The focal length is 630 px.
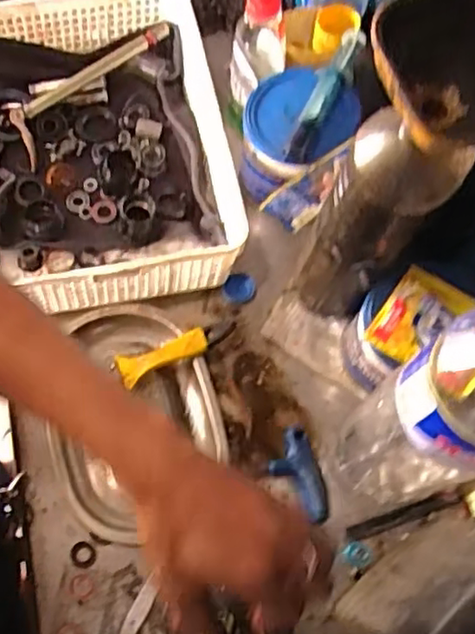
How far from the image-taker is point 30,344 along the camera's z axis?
37.9 centimetres

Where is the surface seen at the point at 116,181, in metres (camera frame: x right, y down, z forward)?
(-0.133, -0.139, 0.675)

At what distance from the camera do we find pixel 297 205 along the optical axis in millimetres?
581

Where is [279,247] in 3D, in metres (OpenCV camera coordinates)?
(0.037, -0.068, 0.690)

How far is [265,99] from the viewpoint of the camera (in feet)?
2.142

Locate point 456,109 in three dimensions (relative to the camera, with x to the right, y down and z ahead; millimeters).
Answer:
(122, -117, 418)

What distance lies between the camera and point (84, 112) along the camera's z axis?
27.60 inches

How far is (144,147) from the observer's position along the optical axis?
2.276 ft

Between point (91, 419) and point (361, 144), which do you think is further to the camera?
point (361, 144)

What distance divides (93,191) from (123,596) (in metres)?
0.407

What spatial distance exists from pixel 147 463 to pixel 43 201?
0.371 metres

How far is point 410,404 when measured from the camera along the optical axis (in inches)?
17.64

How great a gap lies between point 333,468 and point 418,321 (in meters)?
0.156

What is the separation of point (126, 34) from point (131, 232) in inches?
9.27

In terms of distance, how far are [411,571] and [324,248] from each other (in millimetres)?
269

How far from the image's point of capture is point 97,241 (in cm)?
64.5

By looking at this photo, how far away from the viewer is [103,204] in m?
0.664

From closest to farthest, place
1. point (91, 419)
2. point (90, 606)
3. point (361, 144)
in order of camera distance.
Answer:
point (91, 419)
point (361, 144)
point (90, 606)

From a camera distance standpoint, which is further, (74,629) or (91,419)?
(74,629)

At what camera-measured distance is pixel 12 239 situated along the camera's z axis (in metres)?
0.620

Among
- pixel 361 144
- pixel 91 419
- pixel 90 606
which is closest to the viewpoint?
pixel 91 419

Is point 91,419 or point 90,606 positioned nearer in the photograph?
point 91,419

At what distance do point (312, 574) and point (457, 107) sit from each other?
29.1cm
